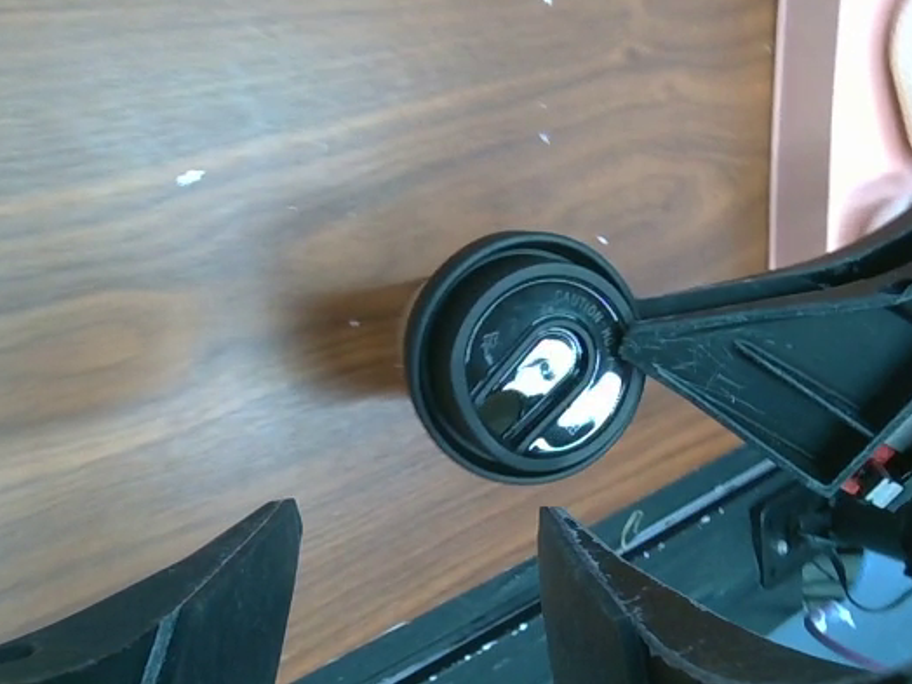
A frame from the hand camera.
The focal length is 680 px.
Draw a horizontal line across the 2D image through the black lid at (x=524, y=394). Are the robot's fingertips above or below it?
Below
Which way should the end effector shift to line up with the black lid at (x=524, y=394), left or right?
Right
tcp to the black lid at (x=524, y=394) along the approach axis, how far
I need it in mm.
72 mm
